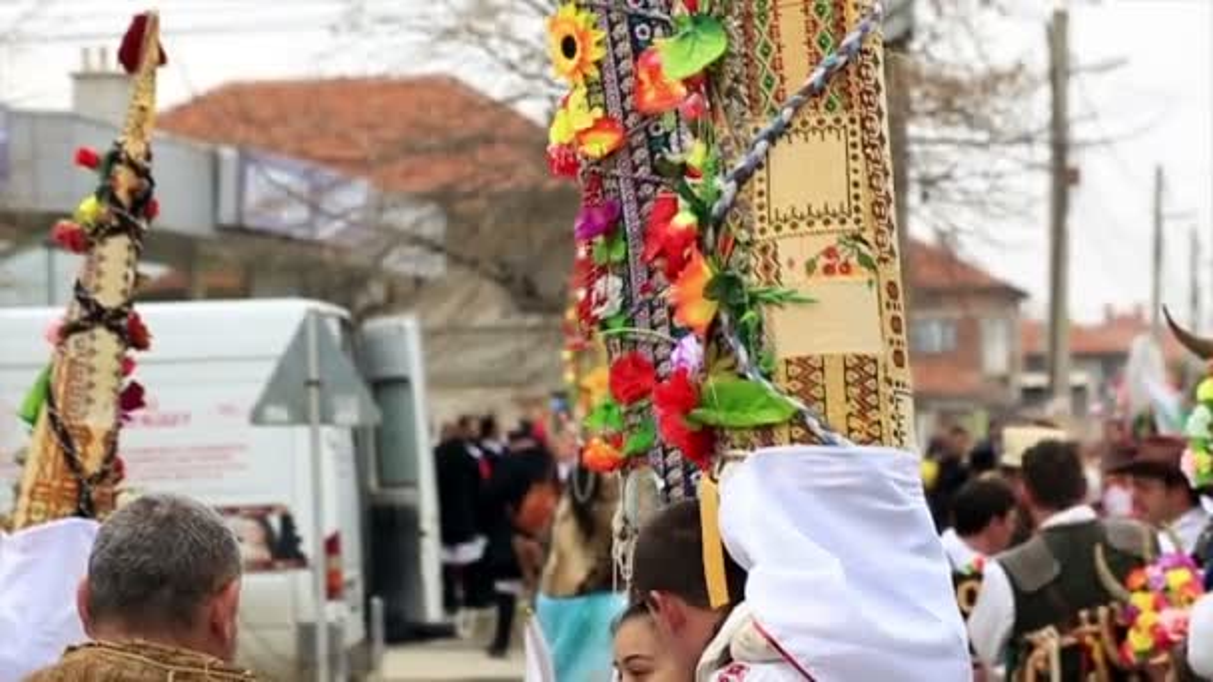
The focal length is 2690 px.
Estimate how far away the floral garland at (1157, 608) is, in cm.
824.2
